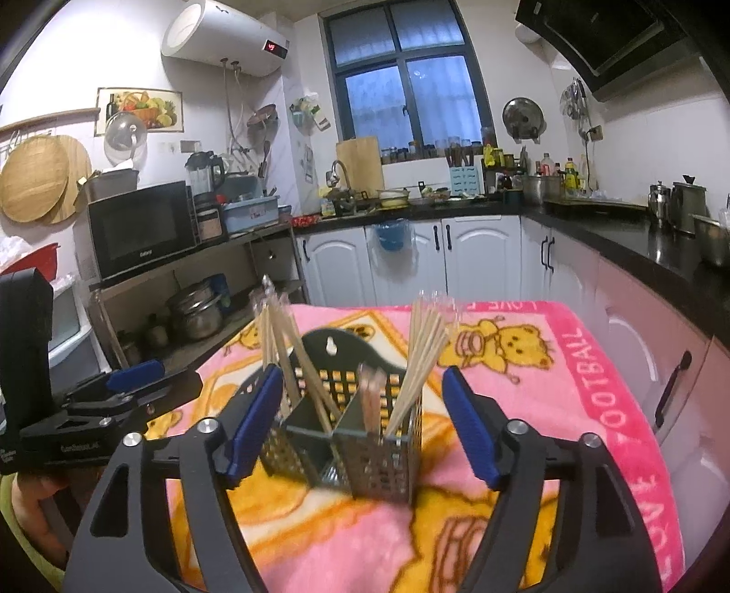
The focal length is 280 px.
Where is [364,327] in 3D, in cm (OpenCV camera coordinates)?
(0.4, 6.0, 61.6)

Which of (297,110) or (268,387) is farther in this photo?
(297,110)

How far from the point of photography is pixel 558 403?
0.29m

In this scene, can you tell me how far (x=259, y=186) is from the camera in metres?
1.54

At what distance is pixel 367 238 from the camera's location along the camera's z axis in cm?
149.5

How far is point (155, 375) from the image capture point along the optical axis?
0.627ft

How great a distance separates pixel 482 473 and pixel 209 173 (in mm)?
1376

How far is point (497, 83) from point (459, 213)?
3.780ft

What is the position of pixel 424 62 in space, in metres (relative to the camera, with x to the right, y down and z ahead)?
(0.480, -1.819, 1.527)

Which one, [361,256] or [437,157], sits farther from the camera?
[437,157]

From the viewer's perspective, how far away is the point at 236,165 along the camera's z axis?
1571mm

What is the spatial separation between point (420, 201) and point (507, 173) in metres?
0.62

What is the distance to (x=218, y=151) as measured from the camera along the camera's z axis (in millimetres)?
1415

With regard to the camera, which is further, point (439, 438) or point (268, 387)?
point (439, 438)

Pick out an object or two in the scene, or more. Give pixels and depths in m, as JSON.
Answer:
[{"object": "caddy", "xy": [360, 456], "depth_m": 0.209}]

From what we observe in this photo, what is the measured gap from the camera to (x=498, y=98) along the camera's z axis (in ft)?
4.50

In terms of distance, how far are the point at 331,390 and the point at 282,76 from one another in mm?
2172

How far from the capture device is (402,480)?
21.0cm
